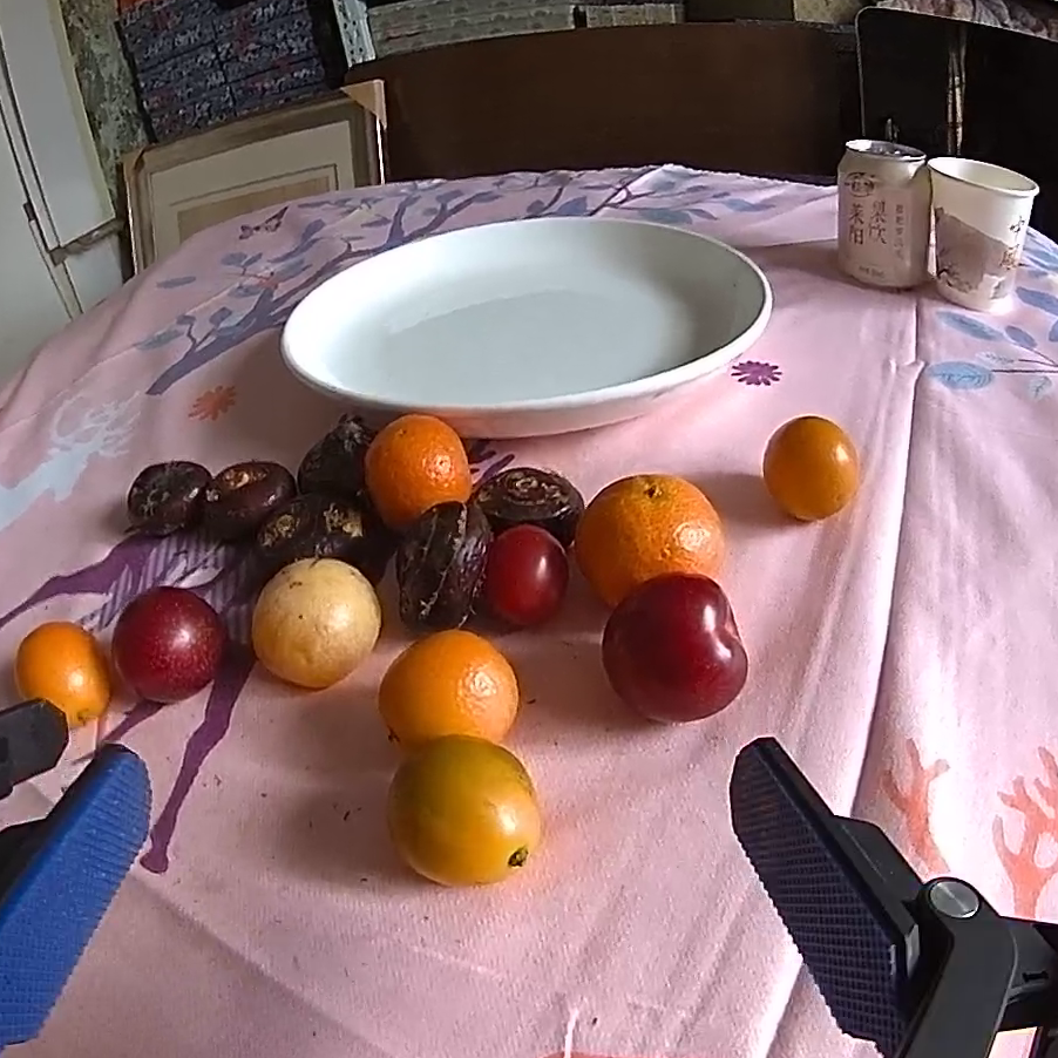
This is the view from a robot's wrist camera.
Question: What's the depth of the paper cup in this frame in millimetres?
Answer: 290 mm.

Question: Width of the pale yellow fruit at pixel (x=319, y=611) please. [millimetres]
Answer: 38 mm.

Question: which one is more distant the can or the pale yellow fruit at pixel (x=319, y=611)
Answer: The can.

